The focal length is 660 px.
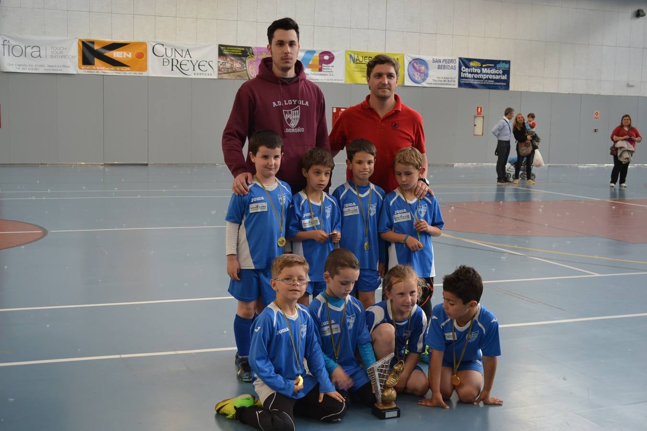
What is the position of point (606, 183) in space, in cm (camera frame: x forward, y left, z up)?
(1884, -805, 92)

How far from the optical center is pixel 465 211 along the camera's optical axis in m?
12.3

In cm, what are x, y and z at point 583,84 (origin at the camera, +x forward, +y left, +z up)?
(2606, -1022, 517)

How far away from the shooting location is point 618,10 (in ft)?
85.3

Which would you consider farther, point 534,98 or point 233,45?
point 534,98

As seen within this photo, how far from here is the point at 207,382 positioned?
13.9ft

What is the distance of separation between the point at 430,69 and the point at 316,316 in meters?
21.1

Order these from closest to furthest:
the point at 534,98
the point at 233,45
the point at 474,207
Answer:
the point at 474,207, the point at 233,45, the point at 534,98

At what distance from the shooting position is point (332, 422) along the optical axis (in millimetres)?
3730

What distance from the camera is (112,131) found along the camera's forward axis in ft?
67.8

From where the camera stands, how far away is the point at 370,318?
4273 mm

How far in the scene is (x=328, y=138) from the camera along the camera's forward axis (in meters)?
4.85

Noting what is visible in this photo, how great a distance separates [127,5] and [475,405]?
1904cm

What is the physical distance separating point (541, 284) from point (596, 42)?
22.1 metres

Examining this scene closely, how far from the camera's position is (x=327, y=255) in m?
4.47

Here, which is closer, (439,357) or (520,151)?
(439,357)

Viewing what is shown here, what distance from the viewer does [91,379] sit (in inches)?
165

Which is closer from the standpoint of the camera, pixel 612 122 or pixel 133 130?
pixel 133 130

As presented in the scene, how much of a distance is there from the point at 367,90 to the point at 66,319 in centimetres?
1927

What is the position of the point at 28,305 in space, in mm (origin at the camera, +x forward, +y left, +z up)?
(5738, 2552, -782)

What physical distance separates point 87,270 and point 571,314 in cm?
489

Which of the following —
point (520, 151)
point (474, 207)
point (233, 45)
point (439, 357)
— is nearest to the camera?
point (439, 357)

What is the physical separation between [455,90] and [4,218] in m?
18.0
